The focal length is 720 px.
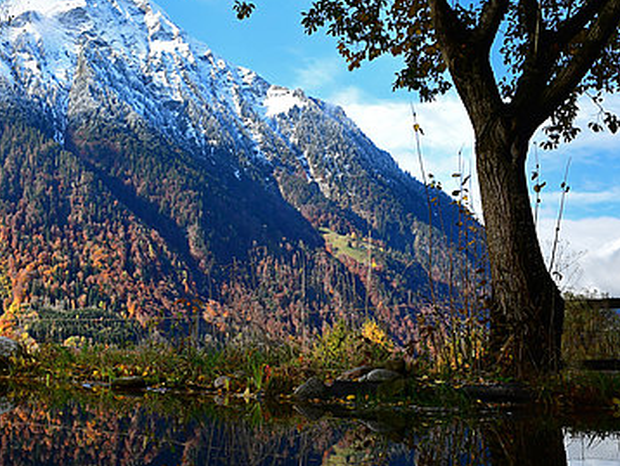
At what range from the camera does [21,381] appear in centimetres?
899

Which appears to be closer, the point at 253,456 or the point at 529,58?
the point at 253,456

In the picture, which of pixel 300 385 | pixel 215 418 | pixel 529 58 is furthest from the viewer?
pixel 529 58

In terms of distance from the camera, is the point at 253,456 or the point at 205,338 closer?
the point at 253,456

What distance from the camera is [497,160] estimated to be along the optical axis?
26.4ft

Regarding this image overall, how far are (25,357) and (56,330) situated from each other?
7788 millimetres

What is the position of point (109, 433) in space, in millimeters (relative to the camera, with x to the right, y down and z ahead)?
(-1257, 1265, 4374)

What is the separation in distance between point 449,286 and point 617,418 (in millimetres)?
2419

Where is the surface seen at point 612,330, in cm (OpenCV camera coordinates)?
(358, 118, 878)

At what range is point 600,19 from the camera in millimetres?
8421

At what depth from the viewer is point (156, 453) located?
3715 mm

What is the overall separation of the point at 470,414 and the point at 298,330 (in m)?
6.70

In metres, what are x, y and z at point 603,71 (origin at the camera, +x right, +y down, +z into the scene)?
(3.95, -2.14, 10.29)

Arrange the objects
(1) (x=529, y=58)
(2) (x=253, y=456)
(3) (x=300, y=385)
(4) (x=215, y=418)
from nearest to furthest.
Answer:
(2) (x=253, y=456) → (4) (x=215, y=418) → (3) (x=300, y=385) → (1) (x=529, y=58)

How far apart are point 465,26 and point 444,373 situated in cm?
437

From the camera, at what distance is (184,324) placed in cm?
1011

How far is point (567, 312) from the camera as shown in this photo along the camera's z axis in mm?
8531

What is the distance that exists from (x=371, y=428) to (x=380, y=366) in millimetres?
2696

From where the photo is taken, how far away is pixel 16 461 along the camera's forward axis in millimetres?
3241

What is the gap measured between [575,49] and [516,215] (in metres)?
2.93

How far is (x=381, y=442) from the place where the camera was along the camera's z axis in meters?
4.28

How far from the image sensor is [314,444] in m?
4.19
